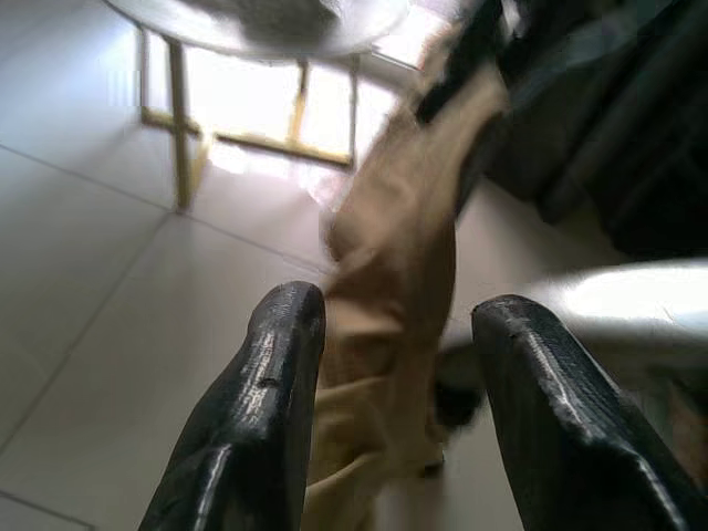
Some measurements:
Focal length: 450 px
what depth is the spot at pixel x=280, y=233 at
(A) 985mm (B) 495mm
A

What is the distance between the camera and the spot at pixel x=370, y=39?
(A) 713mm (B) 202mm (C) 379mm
A

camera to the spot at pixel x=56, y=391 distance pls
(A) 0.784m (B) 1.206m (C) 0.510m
A

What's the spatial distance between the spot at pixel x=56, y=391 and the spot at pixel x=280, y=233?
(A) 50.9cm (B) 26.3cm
A

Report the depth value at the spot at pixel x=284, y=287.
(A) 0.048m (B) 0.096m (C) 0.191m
B

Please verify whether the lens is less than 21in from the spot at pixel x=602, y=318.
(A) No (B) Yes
B

